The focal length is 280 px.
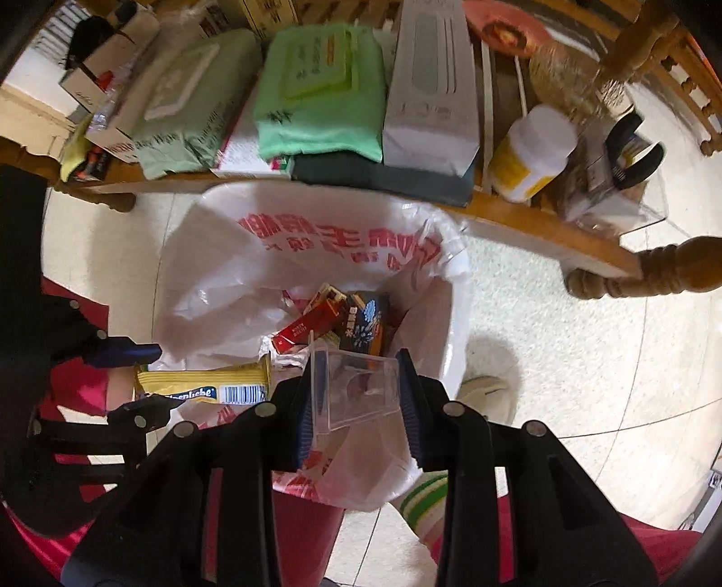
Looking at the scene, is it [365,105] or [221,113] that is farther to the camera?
[221,113]

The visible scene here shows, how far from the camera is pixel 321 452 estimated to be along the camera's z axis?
21.5cm

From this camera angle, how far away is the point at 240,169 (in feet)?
0.717

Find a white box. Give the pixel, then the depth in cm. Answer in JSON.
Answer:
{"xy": [429, 90], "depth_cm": 15.5}

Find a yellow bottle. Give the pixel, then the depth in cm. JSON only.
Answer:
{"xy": [533, 153], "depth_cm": 14.3}

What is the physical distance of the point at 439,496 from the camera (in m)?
0.216

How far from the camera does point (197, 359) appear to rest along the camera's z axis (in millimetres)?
223

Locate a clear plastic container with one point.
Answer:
[361, 388]

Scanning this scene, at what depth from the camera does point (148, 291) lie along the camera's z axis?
0.442 m

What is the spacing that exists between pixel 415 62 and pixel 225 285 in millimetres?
255

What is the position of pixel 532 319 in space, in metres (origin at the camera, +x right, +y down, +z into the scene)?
(0.268, 0.045, 0.372)

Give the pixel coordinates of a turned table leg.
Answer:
(654, 271)

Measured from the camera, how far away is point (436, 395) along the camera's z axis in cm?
8.6

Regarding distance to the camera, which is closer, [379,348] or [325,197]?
[325,197]

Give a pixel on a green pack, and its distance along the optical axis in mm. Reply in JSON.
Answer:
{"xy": [316, 90], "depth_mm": 170}

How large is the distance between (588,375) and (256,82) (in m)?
0.657

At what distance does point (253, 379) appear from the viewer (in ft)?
0.490

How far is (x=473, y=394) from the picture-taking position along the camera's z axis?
1.087ft

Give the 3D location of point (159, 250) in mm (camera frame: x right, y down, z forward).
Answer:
(-402, -78, 443)

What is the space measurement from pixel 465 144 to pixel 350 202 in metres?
0.088

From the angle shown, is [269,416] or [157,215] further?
[157,215]

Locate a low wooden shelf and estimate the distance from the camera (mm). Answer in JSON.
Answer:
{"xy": [519, 212], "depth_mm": 212}

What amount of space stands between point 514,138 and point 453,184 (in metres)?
0.064
